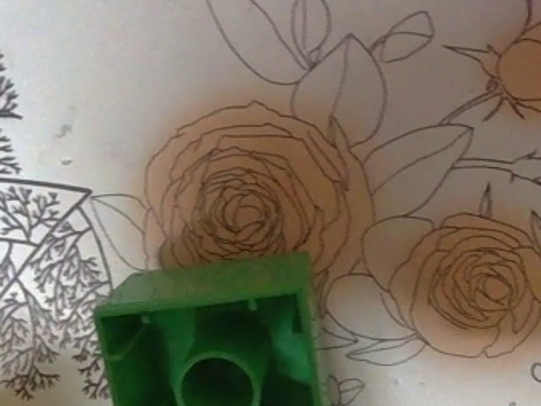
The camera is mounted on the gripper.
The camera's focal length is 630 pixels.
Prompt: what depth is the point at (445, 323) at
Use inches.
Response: Somewhere near 4.4 in.

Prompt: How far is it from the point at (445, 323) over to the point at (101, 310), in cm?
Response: Close to 5.9 cm.

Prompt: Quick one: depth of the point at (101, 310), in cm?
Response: Roughly 9.2 cm.

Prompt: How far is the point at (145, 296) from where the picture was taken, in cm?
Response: Its depth is about 9.5 cm.

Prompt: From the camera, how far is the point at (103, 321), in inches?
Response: The depth is 3.7 in.

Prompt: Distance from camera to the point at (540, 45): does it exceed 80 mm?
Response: yes

